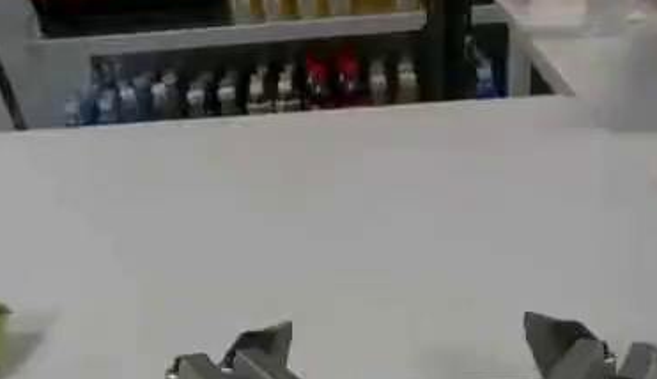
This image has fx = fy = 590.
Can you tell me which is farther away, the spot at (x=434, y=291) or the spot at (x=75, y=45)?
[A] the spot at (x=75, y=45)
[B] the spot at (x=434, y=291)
A
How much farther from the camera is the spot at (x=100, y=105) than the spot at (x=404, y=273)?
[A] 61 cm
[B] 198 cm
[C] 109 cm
C
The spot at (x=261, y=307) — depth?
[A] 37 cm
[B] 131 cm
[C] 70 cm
A
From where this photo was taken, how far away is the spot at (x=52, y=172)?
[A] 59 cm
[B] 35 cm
A
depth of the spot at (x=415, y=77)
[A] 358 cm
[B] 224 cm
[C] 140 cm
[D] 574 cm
C
